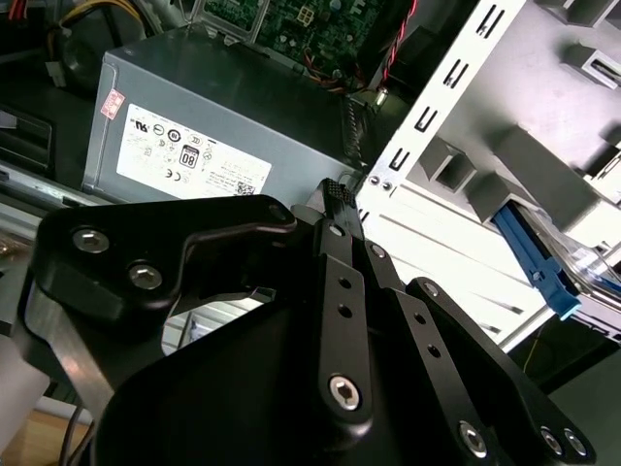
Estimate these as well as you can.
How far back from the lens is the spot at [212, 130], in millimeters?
196
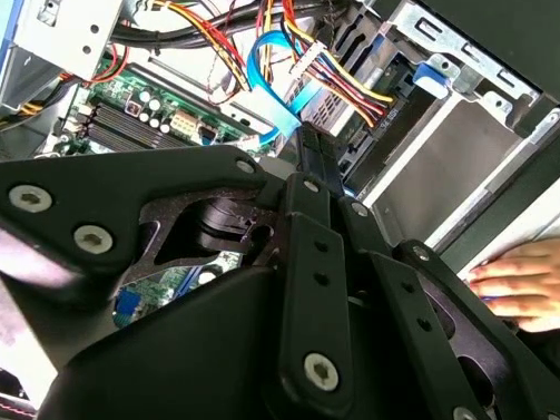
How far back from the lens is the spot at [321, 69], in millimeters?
200
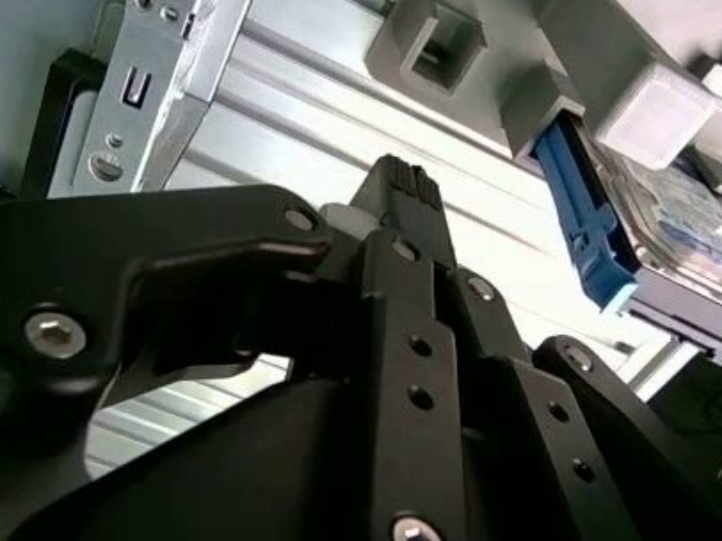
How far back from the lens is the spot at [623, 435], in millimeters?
108
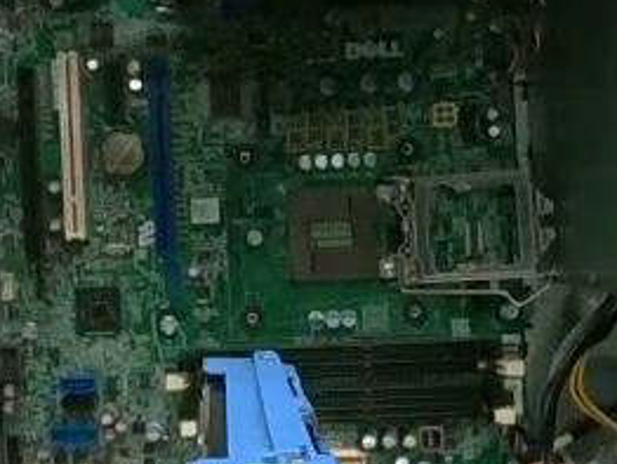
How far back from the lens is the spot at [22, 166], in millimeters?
423
